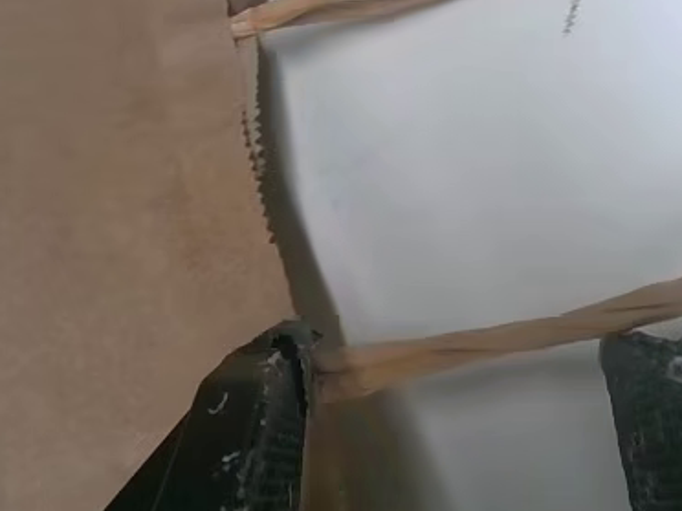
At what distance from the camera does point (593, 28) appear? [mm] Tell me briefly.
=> The depth of point (593, 28) is 118 millimetres.
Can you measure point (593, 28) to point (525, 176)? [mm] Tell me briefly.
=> A straight line from point (593, 28) to point (525, 176) would be 27 millimetres long.
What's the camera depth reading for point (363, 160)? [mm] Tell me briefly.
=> The distance between the lens and point (363, 160) is 130 millimetres.
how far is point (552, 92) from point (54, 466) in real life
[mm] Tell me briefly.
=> The distance from point (54, 466) to point (552, 92) is 100 millimetres.
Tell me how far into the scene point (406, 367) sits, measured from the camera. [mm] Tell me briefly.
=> Point (406, 367) sits 110 millimetres from the camera.
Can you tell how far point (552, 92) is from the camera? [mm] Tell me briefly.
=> Point (552, 92) is at a depth of 119 millimetres.
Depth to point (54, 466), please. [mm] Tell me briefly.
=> The camera sees point (54, 466) at a depth of 114 millimetres.
